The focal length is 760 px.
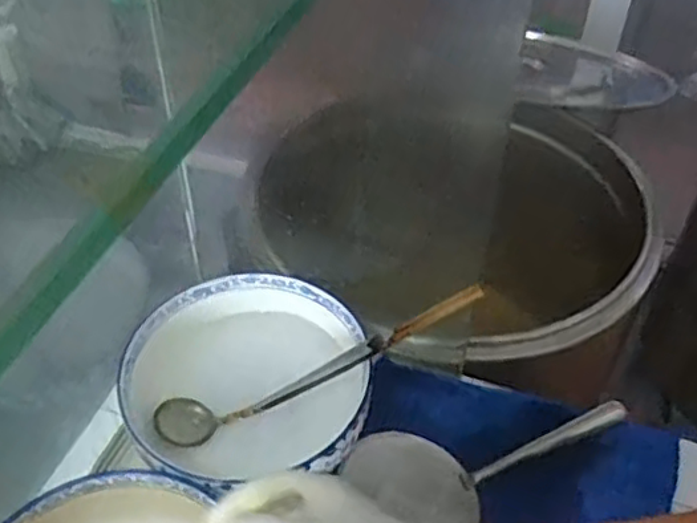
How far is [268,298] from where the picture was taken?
77.1cm

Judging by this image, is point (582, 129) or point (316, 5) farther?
point (316, 5)

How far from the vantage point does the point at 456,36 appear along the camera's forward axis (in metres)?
1.371

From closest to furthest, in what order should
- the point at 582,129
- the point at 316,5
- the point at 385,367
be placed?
the point at 385,367 < the point at 582,129 < the point at 316,5

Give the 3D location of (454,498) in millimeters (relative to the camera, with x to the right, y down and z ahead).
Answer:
(98, 219, 704)

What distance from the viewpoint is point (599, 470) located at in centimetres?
71.8

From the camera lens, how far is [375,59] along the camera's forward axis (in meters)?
1.478

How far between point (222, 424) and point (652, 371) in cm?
104.5

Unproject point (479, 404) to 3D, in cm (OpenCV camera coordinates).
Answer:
(13.3, 14.5, 77.5)

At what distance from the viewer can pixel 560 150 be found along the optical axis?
1.101m

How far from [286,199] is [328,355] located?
0.961 feet

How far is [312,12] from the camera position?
1448 millimetres

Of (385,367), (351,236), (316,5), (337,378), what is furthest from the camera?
(316,5)

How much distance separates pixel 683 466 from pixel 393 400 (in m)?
0.281

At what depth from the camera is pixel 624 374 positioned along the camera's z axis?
149.9 cm

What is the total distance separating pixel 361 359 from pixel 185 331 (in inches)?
7.21

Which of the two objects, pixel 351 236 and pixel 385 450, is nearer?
pixel 385 450

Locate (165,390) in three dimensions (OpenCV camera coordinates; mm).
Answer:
(-175, 124, 724)

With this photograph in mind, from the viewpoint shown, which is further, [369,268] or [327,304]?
[369,268]

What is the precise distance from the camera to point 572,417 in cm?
75.4

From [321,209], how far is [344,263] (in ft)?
0.260

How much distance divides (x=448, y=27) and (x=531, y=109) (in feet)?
1.067

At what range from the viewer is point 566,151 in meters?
1.101
